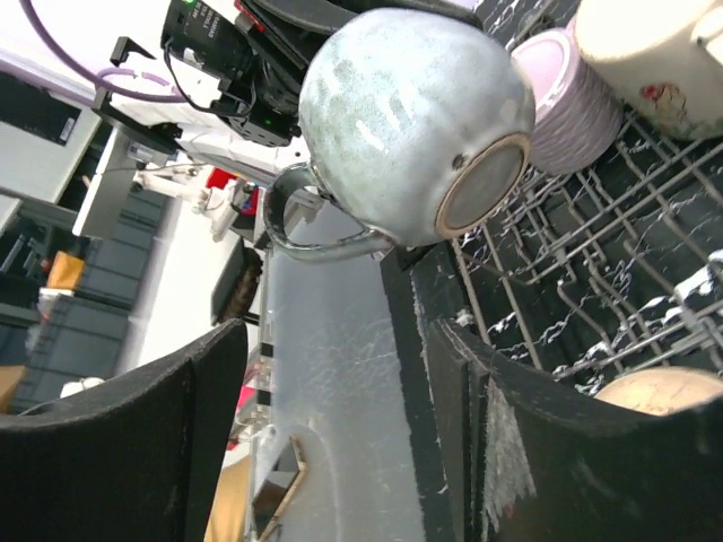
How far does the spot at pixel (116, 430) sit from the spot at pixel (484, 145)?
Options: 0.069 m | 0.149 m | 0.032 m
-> 0.149 m
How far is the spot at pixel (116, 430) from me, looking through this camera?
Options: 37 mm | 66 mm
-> 66 mm
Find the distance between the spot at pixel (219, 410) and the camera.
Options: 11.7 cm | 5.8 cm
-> 11.7 cm
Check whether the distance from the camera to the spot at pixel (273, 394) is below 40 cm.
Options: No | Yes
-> No
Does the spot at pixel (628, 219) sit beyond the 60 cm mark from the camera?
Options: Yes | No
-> No
